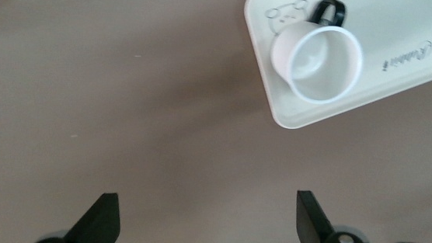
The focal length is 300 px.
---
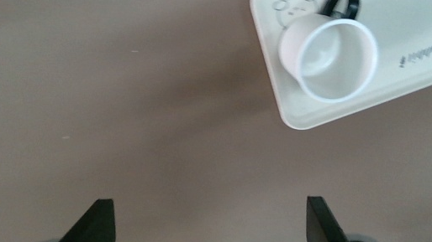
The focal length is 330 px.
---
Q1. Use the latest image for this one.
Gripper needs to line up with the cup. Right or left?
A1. Right.

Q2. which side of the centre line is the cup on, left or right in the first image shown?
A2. Right.

